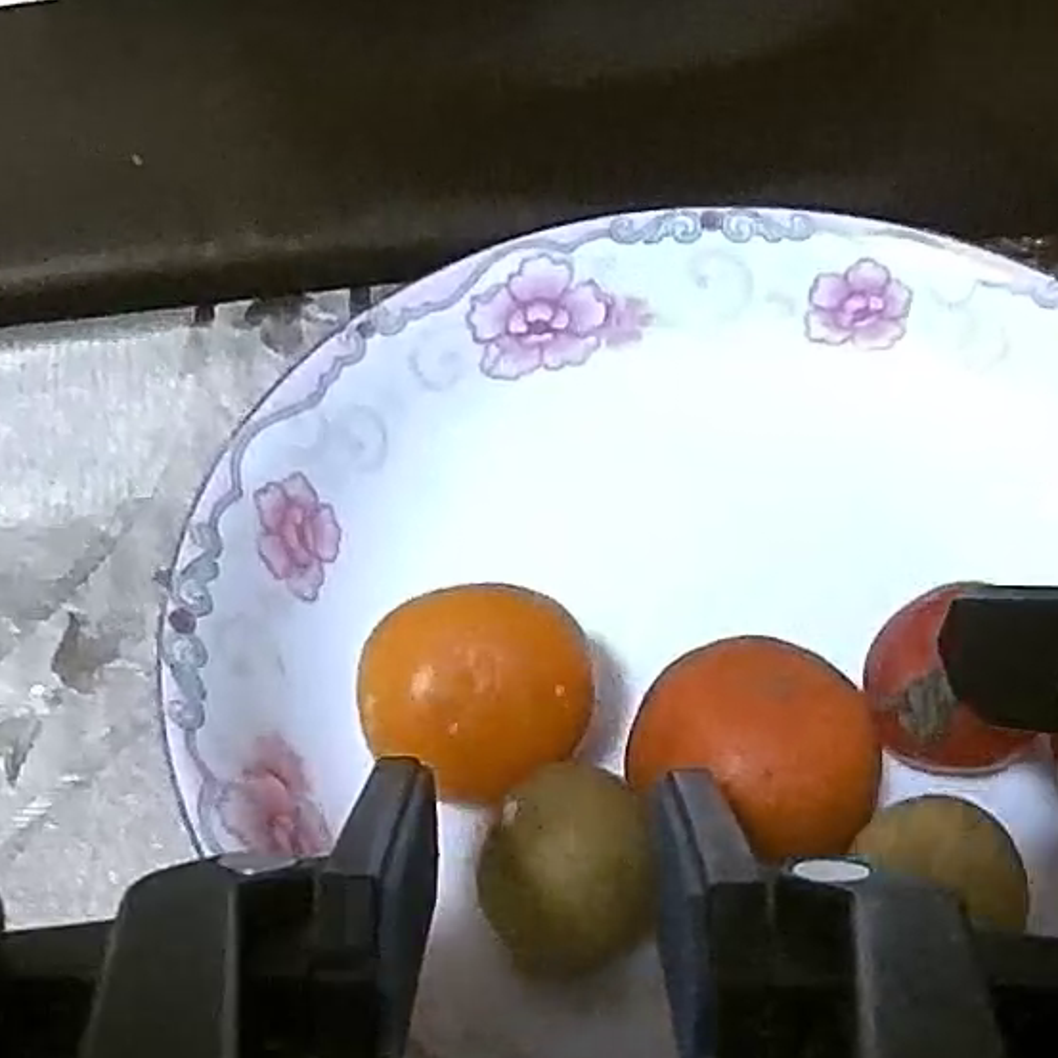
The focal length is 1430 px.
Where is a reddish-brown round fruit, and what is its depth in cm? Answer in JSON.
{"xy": [762, 714], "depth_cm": 18.4}
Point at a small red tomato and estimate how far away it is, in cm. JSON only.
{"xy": [921, 724], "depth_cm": 19.4}
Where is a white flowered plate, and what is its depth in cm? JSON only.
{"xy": [678, 421], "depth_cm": 25.6}
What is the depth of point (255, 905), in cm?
10.3
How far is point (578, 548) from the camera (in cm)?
23.9
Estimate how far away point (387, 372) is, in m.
0.241
